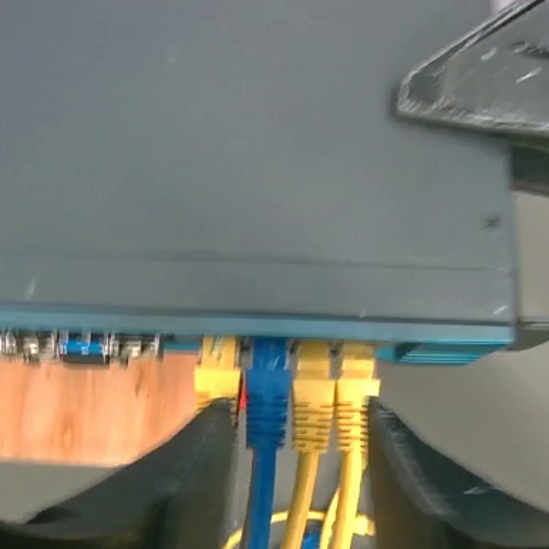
Q: Horizontal direction for moving the wooden board at column 44, row 410 to the blue plug at column 266, row 398? (left/right)
A: right
Q: Compared with the switch at column 172, row 140, is the wooden board at column 44, row 410 further right or left in the photo?
A: left
Q: Taking the sockets at column 44, row 343 as the fixed target, in which direction, right or left, must the blue plug at column 266, row 398 travel within the frame?
A: left
Q: The wooden board at column 44, row 410 is staying where it is; to get the switch at column 172, row 140 there, must it go farther from the camera or closer to it?
A: farther
Q: is the wooden board at column 44, row 410 closer to the camera than the blue plug at column 266, row 398 or farther? one word please
A: farther
Q: Seen from the camera, does the sockets at column 44, row 343 appear closer or farther than the wooden board at column 44, row 410?
A: closer
Q: Using the switch at column 172, row 140 as the origin, is the sockets at column 44, row 343 up or down along the image's vertical axis?
A: down
